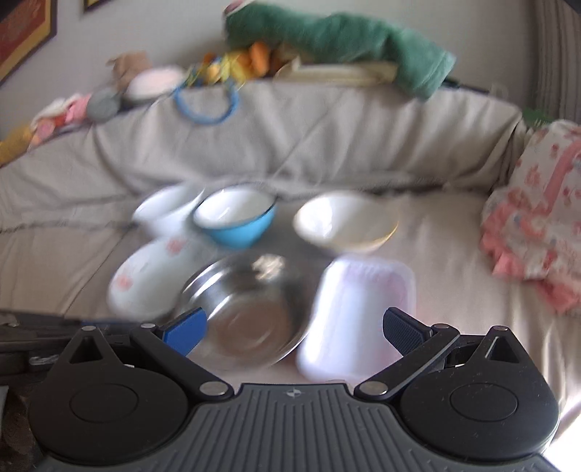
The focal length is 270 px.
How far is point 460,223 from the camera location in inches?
20.61

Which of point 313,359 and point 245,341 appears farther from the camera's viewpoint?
point 245,341

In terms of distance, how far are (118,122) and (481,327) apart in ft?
3.016

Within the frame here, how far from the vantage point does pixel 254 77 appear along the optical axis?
554 millimetres

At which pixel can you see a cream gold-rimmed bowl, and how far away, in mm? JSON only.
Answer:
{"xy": [345, 221], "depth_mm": 470}

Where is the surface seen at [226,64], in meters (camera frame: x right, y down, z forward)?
(-0.161, -0.432, 0.523)

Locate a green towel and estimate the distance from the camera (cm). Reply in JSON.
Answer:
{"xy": [345, 40], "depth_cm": 43.6}

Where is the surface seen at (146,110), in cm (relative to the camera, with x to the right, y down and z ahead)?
(-38.4, -35.2, 56.5)

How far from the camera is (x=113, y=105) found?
551mm

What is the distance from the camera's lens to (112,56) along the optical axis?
2.100ft

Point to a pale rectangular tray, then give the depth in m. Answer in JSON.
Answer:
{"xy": [356, 312], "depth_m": 0.354}

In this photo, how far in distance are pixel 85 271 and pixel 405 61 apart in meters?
0.836

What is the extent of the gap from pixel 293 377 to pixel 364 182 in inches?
20.05

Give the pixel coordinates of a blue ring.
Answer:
(207, 101)

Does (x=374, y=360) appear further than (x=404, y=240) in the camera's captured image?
No

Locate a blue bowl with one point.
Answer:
[236,218]

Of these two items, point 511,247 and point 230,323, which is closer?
point 230,323

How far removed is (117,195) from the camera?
691 millimetres

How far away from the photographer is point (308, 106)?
57.5 cm

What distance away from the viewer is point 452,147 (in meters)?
0.598

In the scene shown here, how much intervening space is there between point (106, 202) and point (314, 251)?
679 mm

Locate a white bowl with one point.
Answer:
(167, 210)

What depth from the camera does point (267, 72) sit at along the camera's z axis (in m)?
0.552
